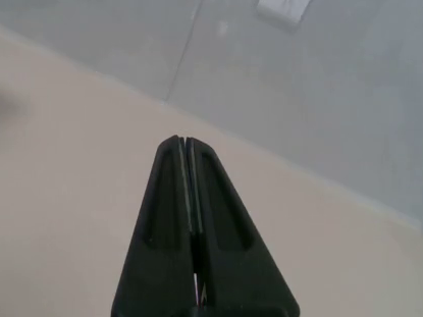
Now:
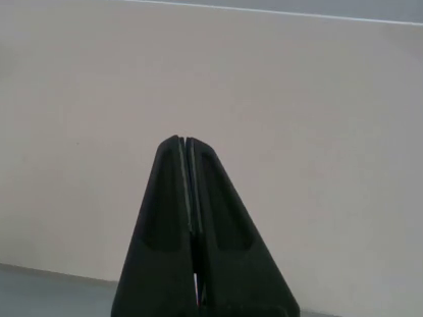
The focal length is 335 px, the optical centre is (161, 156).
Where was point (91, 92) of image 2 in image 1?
[119, 180]
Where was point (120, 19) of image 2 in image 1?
[164, 124]
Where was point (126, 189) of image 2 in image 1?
hidden
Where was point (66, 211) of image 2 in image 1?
[58, 288]
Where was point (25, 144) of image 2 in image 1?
[46, 207]
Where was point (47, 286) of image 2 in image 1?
out of view
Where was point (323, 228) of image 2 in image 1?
out of view
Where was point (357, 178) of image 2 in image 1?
out of view
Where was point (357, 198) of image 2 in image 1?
out of view
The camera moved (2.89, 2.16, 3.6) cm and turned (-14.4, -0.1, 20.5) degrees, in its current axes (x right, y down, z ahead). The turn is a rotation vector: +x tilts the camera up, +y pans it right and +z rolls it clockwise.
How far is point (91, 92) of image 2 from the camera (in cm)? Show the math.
Match in image 1: (119, 180)
Lens distortion: small
Without the rotation = (119, 180) rotated by (14.4, 0.1, -20.5) degrees = (115, 110)
Disparity in x = 115 − 91 = 24 px
Pixels from centre = 115 − 161 = -46 px
Depth = (focal length × move right − pixels from centre × move ahead) / disparity = (335 × 2.89 − (-46) × 3.6) / 24 = (968.15 − (-165.6)) / 24 = 1133.75 / 24 = 47.2 cm
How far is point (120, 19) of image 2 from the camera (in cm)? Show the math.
Match in image 1: (164, 124)
Lens distortion: small
Without the rotation = (164, 124) rotated by (14.4, 0.1, -20.5) degrees = (137, 38)
Disparity in y = 38 − 19 = 19 px
Pixels from centre = 38 − 156 = -118 px
Depth = (focal length × move down − pixels from centre × move ahead) / disparity = (335 × 2.16 − (-118) × 3.6) / 19 = (723.6 − (-424.8)) / 19 = 1148.4 / 19 = 60.4 cm
